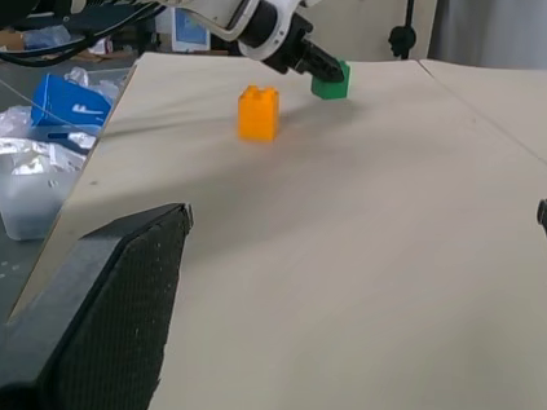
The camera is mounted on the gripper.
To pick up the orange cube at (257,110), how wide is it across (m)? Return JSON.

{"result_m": 0.035}

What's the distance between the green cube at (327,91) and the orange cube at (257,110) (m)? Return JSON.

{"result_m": 0.144}

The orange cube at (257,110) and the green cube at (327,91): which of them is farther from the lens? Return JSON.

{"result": "green cube"}

